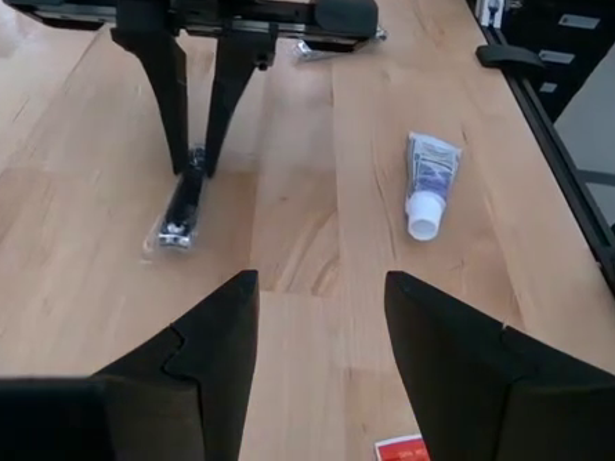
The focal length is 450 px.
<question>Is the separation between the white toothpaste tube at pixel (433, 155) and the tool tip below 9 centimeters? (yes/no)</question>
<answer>No.</answer>
